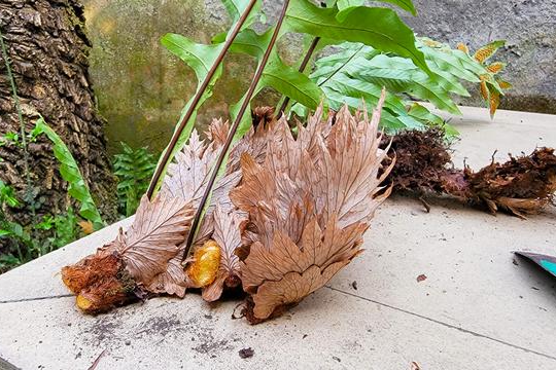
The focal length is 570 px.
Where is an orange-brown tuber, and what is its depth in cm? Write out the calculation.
Location: (205, 264)
Opposite edges: (197, 286), (213, 241)
Apparent size = sqrt((213 - 197)^2 + (286 - 241)^2) = 48 px
Actual size ≈ 5.6 cm
Distance = focal length * actual size / apparent size = 570 * 5.6 / 48 = 66.5 cm
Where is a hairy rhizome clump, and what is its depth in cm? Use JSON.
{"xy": [491, 179], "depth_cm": 92.9}
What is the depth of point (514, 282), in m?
0.728
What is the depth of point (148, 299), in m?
0.671
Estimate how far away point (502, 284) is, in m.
0.722
